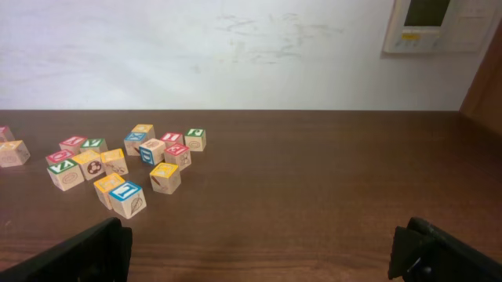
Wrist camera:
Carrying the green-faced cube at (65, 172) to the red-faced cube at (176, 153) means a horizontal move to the right in the frame.
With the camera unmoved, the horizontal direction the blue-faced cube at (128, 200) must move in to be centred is right.
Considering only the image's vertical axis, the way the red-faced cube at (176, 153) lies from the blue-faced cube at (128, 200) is up.
